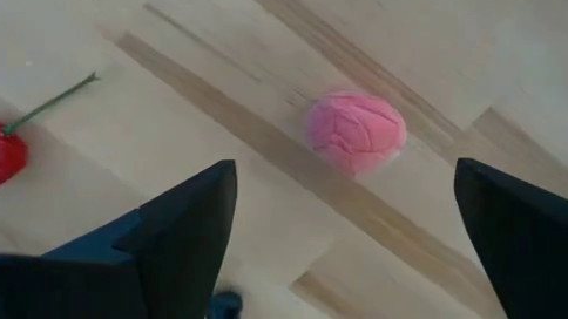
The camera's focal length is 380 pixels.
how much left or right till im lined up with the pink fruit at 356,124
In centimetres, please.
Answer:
Right: 0.3 cm
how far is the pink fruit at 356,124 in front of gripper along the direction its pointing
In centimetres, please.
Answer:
About 2.2 cm
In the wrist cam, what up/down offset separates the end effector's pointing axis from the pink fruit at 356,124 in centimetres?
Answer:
Up: 0.7 cm
